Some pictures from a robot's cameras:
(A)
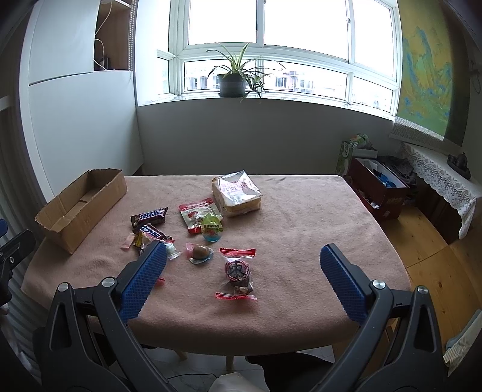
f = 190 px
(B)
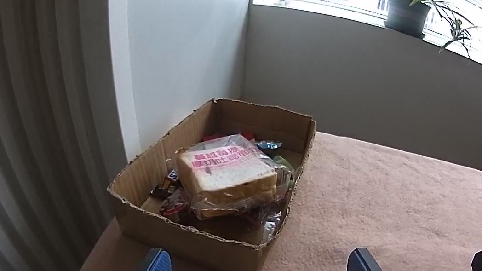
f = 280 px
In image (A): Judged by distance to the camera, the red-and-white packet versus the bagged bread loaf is closer.
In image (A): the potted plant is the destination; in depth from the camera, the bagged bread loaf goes farther
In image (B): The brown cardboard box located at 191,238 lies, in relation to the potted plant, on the left side of it in the image.
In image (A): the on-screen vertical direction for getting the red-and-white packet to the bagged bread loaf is up
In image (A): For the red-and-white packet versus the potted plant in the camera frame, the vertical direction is down.
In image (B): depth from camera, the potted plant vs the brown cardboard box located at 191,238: farther
